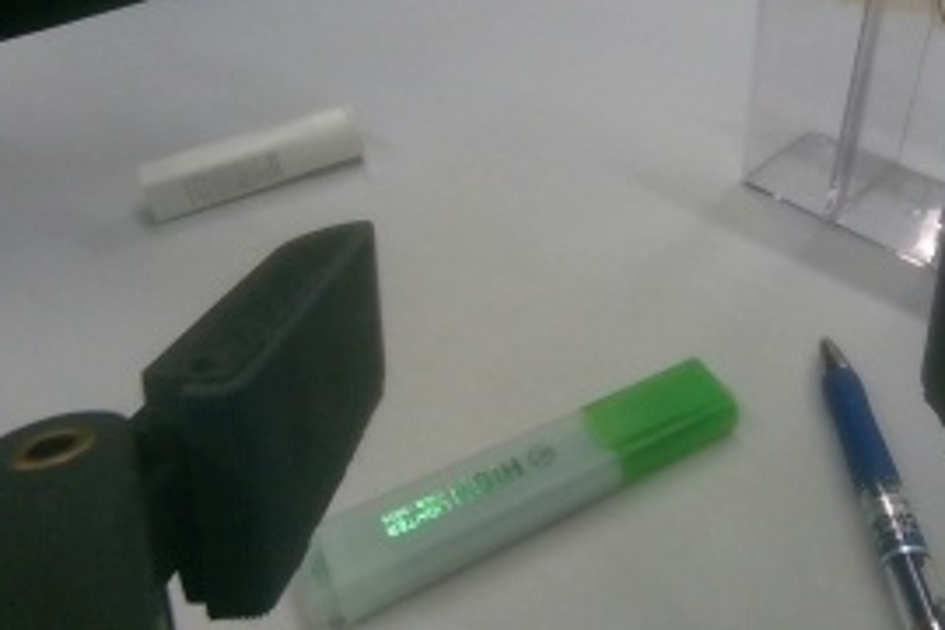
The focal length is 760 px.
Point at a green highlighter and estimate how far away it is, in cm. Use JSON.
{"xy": [439, 523], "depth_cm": 18.4}
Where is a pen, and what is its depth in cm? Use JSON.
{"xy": [897, 523], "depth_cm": 18.7}
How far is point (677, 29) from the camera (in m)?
0.45
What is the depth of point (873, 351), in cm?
24.6
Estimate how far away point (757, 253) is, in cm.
28.6
